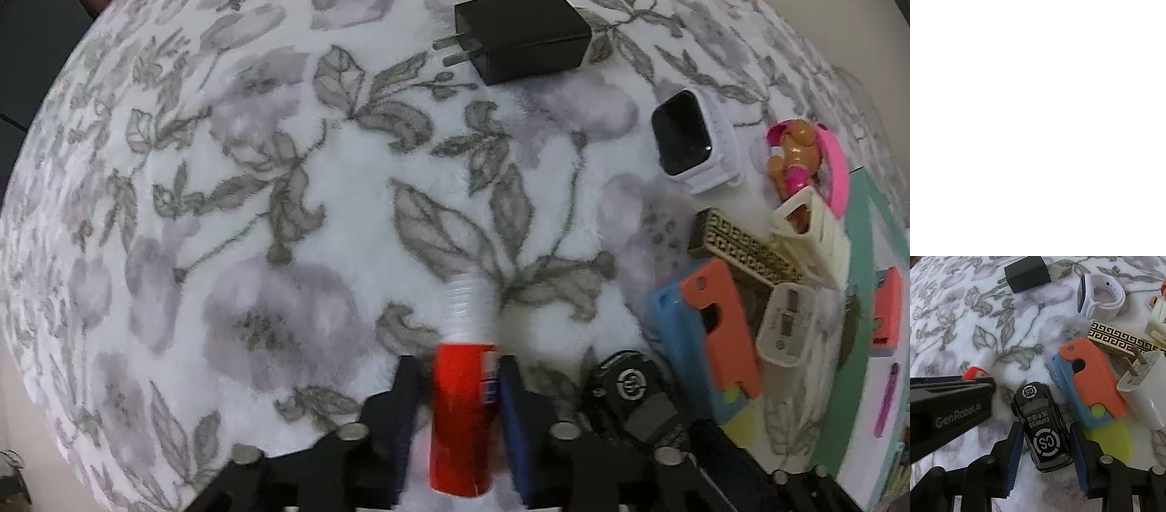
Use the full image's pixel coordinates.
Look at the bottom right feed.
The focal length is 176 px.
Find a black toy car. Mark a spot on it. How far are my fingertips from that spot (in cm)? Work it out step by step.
Where the fingertips would meet: pixel (1046, 429), depth ≈ 12.9 cm
Black toy car: pixel (1043, 428), depth ≈ 10.8 cm
Ahead = object depth - fingertip depth = 10.8 - 12.9 = -2.1 cm
Right of the fingertips ≈ -0.2 cm
Down from the fingertips ≈ -0.7 cm
Distance = √(ahead² + right² + down²) = √((-2.1)² + (-0.2)² + (-0.7)²) = 2.2 cm
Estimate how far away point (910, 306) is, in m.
0.276
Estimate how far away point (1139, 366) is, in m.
0.111
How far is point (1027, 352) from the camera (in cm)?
16.6
